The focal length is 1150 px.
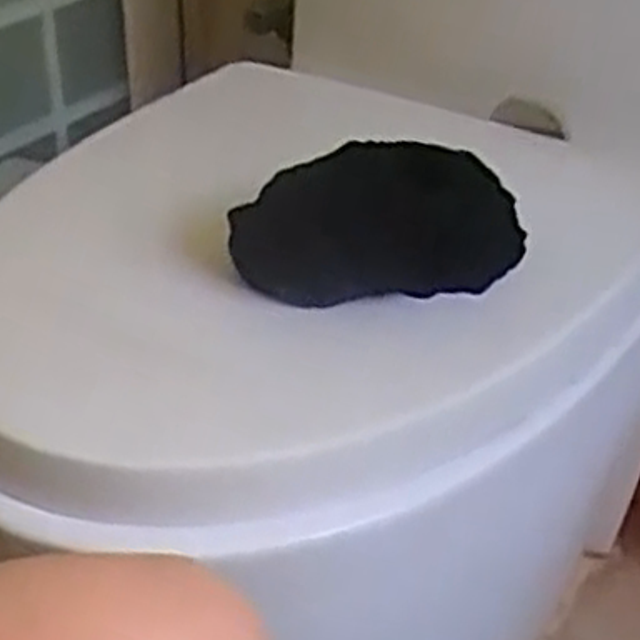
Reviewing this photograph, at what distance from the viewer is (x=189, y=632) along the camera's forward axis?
350mm

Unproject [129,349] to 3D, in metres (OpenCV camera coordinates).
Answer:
(-0.093, 0.014, 0.560)

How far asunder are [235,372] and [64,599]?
210mm

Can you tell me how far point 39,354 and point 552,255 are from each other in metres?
0.283

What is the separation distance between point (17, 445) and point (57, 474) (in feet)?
0.071

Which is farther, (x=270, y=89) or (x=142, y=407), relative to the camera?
(x=270, y=89)

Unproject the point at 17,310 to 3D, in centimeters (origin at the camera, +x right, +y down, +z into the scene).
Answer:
(-15.4, -0.4, 58.7)

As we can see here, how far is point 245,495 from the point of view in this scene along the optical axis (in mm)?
501

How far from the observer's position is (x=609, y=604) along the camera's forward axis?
1045 mm

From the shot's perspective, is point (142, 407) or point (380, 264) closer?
point (142, 407)

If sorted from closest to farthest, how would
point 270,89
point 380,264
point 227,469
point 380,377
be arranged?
point 227,469 → point 380,377 → point 380,264 → point 270,89

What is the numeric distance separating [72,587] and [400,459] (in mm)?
192

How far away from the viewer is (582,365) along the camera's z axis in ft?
1.934

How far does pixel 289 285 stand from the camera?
608mm

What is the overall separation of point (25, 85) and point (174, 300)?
69.0cm

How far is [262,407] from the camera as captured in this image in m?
0.522

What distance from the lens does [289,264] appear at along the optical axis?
621 millimetres

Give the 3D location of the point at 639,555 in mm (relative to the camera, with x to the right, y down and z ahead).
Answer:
(302, 223, 1075)

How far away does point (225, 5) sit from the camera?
1293mm

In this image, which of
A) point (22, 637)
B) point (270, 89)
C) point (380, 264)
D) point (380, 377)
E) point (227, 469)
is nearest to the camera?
point (22, 637)

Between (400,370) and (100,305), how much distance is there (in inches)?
6.35

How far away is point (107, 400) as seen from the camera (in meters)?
0.525

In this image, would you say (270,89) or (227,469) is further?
(270,89)
